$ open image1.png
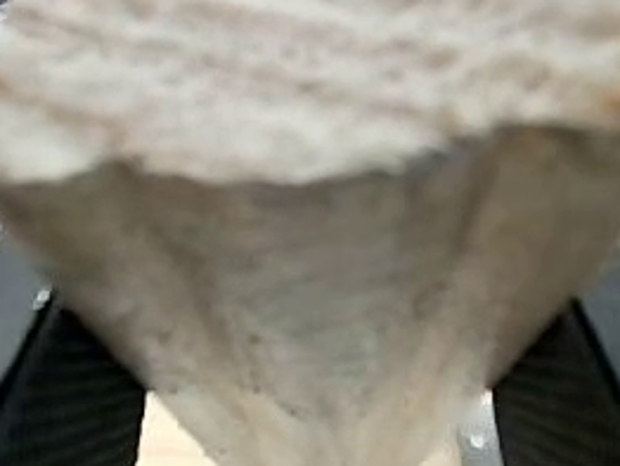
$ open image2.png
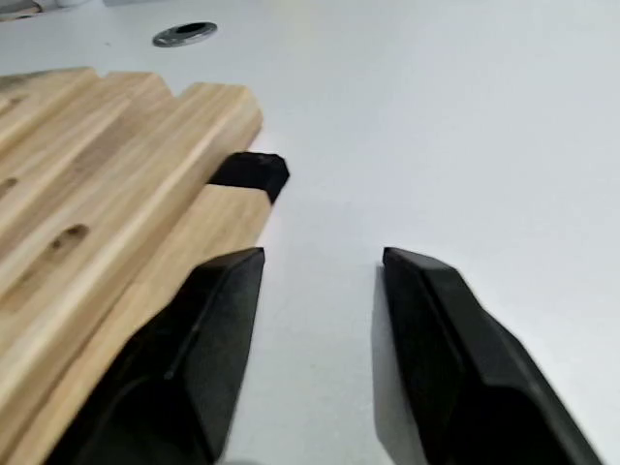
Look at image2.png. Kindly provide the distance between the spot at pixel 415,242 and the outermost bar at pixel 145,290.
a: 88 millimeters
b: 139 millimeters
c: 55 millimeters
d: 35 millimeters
a: 88 millimeters
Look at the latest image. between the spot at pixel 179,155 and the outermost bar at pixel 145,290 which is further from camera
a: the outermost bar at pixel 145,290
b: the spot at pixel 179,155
b: the spot at pixel 179,155
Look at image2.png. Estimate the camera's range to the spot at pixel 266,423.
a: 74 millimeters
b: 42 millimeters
a: 74 millimeters
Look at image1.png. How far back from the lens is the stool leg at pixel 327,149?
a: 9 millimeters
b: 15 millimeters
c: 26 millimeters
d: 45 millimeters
d: 45 millimeters
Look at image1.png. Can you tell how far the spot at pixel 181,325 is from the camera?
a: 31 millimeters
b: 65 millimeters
b: 65 millimeters
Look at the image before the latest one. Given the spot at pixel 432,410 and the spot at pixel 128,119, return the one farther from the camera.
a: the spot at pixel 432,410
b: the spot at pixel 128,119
a: the spot at pixel 432,410
